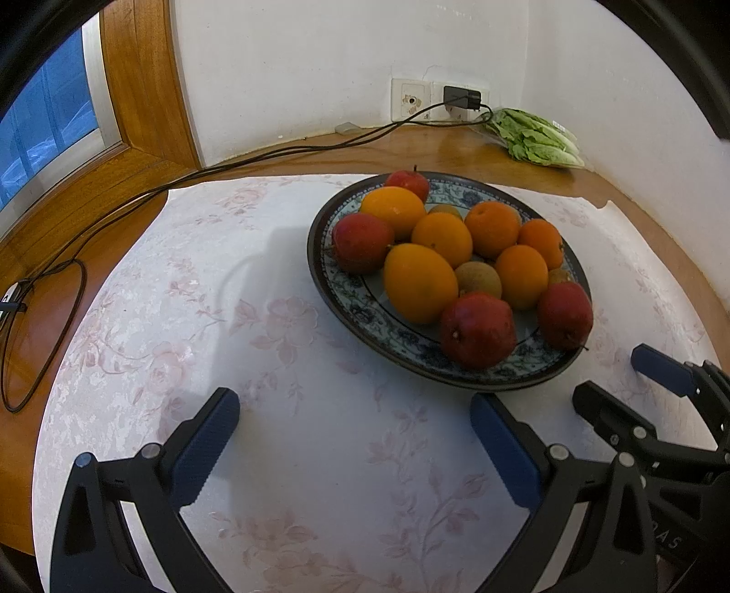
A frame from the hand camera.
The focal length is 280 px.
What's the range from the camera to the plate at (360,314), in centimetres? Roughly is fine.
I'd estimate 13 centimetres.
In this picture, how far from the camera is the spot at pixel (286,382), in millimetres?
The camera is 118 millimetres from the spot at pixel (286,382).
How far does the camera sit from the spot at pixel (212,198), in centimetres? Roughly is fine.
Depth: 24 centimetres.
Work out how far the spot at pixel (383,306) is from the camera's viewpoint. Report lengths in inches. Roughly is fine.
Its depth is about 5 inches.
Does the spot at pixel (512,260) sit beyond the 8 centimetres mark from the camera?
Yes
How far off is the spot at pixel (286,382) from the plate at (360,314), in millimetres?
~45 millimetres
